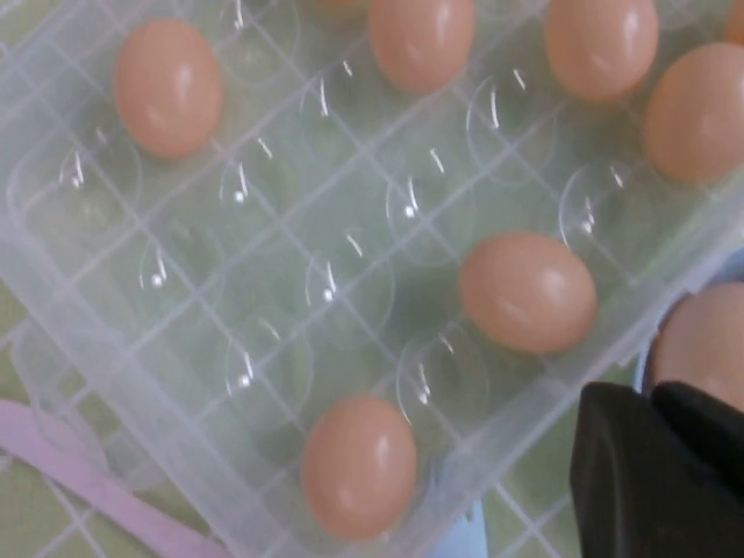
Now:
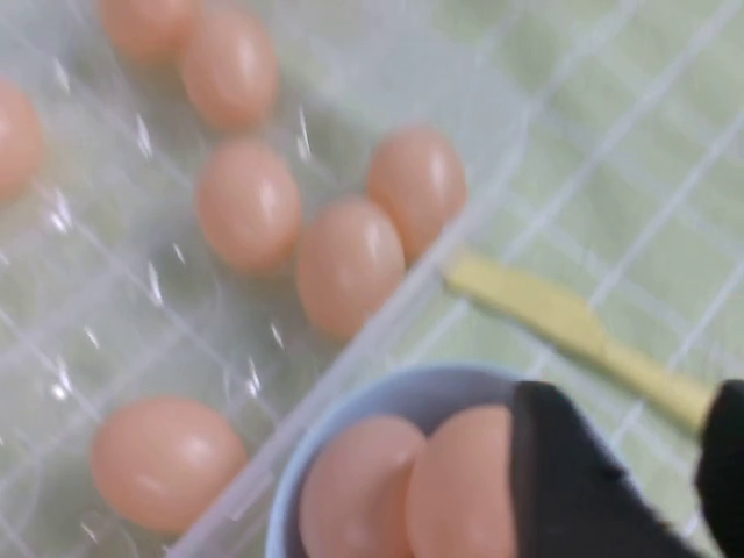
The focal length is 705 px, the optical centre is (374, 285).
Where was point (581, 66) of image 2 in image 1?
out of view
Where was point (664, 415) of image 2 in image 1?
out of view
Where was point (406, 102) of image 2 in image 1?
out of view
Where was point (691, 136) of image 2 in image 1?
out of view
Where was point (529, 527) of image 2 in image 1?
on the gripper
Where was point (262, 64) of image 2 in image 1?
out of view
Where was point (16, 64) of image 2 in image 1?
out of view
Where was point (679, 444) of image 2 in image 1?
out of view
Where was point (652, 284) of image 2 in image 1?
out of view
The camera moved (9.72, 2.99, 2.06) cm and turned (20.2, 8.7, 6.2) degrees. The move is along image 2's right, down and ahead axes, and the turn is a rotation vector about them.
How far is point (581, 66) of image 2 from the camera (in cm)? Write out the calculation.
In image 1: out of view, so can't triangulate
Depth by eye ≈ 35.5 cm
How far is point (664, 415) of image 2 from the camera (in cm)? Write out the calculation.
In image 1: out of view, so can't triangulate
Depth by eye ≈ 28.2 cm
